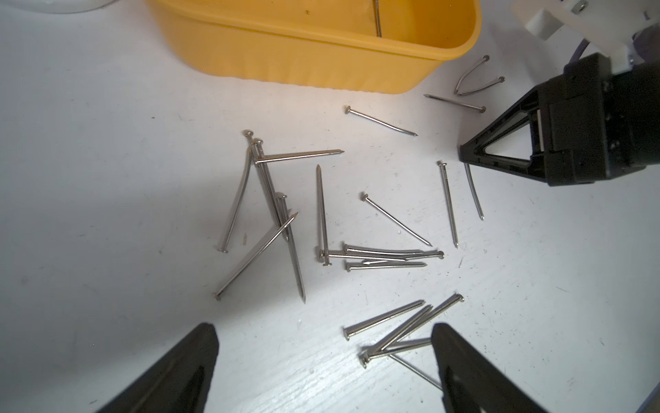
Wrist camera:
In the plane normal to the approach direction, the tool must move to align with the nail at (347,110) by 18 mm right and 63 mm up.
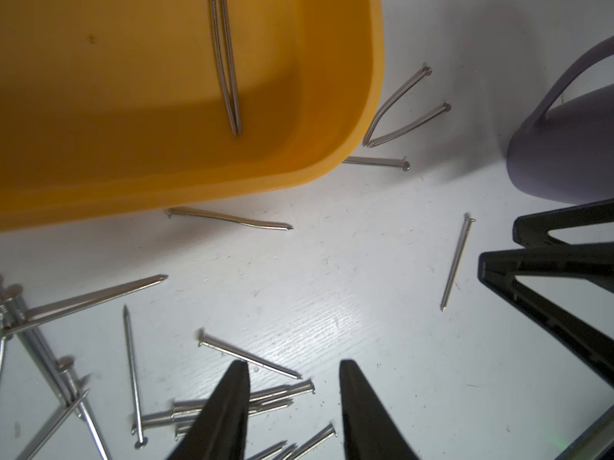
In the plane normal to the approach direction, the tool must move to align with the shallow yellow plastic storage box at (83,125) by 109 mm left and 71 mm up.
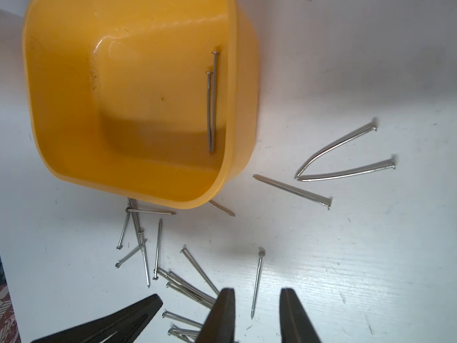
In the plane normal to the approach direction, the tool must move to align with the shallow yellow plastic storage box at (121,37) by 154 mm left and 103 mm up.
